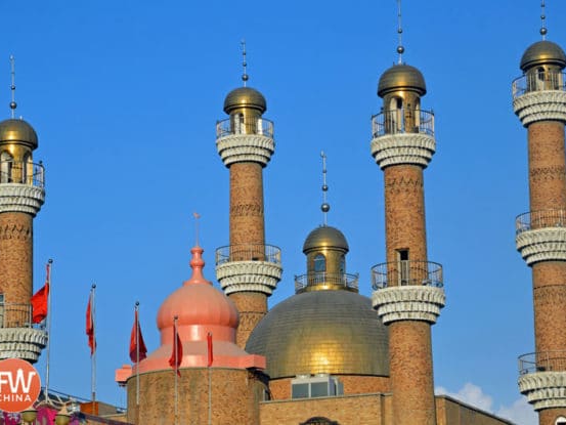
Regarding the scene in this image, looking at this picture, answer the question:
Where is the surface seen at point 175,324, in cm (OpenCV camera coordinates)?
(-454, 471, 7226)

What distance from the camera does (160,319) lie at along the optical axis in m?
76.3

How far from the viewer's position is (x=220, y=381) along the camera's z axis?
239ft

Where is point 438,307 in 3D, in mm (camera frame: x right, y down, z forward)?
(6965, 4262, 76546)

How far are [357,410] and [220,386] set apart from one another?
27.3 feet

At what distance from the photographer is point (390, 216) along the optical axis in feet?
258

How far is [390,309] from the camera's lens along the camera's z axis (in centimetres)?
7624

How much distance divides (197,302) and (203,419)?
19.8ft

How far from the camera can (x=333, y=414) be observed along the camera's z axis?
7899 centimetres

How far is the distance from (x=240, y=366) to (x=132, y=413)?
17.0ft

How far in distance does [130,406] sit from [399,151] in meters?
17.1

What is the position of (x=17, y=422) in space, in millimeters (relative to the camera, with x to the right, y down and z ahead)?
(-9558, 7565, 61679)

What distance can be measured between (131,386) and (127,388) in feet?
1.67

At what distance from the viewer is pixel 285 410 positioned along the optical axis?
260ft

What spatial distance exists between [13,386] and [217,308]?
756 inches

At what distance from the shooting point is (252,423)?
7438 centimetres

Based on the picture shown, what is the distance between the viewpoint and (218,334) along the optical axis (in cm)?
7551

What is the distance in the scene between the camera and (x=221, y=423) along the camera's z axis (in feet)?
238
